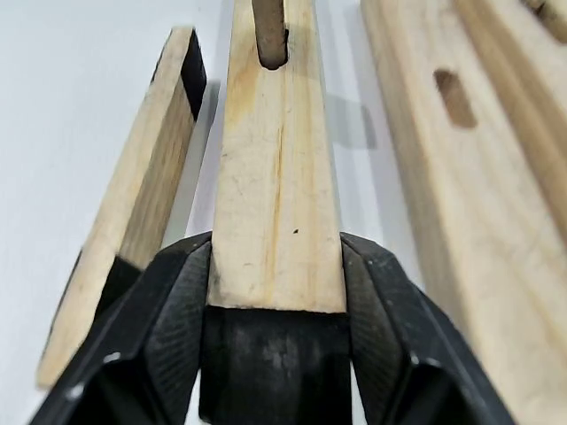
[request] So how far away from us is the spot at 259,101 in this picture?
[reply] around 4.5 in
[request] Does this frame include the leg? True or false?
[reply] true
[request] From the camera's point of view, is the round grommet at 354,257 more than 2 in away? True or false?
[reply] not in this picture
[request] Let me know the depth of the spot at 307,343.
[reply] around 3.1 in
